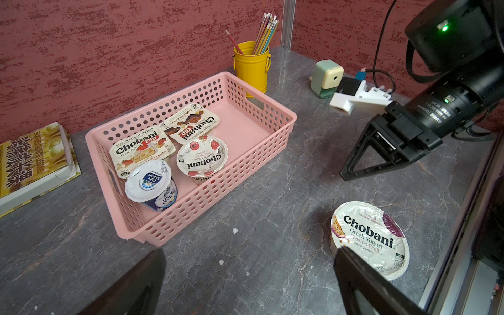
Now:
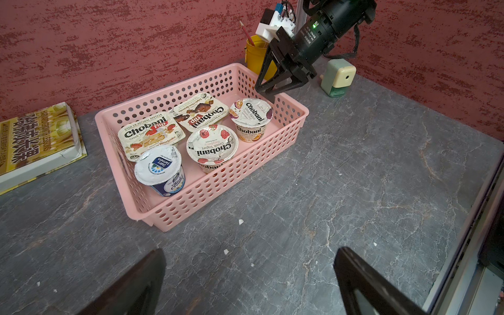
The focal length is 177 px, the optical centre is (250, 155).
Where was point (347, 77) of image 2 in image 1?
[335, 78]
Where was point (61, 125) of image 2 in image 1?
[54, 145]
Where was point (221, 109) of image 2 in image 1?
[211, 118]
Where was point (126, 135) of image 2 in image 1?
[117, 151]
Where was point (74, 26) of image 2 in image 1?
[61, 48]
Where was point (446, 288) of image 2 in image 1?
[441, 284]
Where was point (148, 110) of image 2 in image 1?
[139, 125]
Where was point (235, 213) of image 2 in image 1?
[230, 222]
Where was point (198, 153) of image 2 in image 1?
[189, 165]
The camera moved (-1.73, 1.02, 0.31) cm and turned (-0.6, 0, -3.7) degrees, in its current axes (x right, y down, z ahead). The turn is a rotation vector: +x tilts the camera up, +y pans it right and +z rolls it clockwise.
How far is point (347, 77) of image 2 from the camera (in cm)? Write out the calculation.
In image 1: (335, 78)
Lens distortion: small
With the camera's turn undone = (335, 78) rotated by (0.6, 0, 3.7) degrees = (340, 81)
Shift in x = 340 - 347 = -7 px, too small to triangulate
Depth ~ 48.0 cm
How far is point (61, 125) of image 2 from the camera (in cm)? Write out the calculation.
In image 1: (54, 145)
Lens distortion: small
With the camera's turn undone = (54, 145) rotated by (0.6, 0, 3.7) degrees = (55, 130)
Shift in x = 55 - 61 = -6 px, too small to triangulate
Depth ~ 38.8 cm
